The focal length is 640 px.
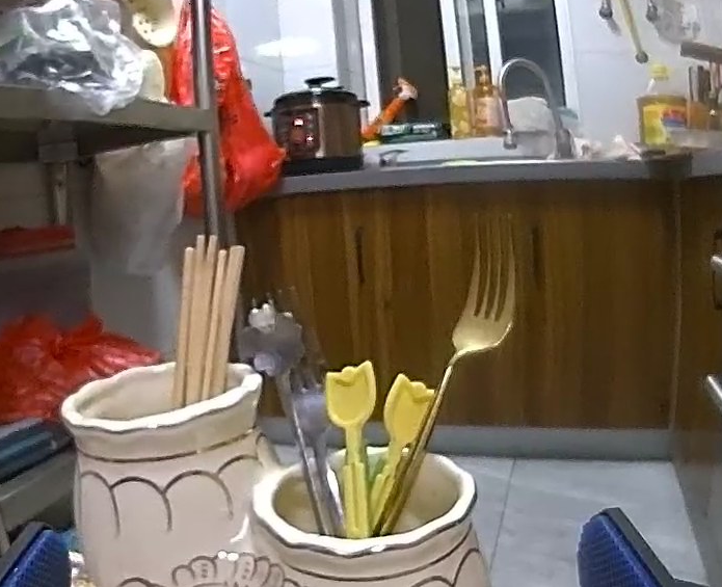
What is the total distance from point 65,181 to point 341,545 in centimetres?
113.4

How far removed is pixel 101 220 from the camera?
1153 millimetres

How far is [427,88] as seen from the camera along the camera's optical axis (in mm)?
2286

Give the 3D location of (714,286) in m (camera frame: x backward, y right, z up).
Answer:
(-1.126, 0.697, 0.027)

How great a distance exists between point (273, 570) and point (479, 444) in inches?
62.36

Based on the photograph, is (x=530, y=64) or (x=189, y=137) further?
(x=530, y=64)

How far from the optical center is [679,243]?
4.786 ft

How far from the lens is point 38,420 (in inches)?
26.55

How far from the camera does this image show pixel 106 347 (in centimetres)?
83.5

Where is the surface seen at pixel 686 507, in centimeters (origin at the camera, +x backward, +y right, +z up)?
(-131.2, 77.6, -48.7)

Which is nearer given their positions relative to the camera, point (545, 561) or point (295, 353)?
point (295, 353)

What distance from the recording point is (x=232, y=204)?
5.164 feet

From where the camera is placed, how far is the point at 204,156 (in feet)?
3.301

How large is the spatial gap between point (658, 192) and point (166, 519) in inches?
60.10

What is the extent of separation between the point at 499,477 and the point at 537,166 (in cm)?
79.7

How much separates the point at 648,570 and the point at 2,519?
25.94 inches

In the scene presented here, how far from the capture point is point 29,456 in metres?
0.649

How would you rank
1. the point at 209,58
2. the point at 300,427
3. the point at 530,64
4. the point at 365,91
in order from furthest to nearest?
1. the point at 365,91
2. the point at 530,64
3. the point at 209,58
4. the point at 300,427

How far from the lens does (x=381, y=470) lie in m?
0.253

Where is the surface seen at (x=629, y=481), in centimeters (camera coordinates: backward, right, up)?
(-147.9, 68.9, -46.5)

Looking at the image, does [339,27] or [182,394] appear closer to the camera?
[182,394]

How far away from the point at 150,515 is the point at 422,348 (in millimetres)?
1530

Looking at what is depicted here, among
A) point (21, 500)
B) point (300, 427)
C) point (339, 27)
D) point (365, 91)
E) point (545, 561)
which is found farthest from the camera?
point (365, 91)
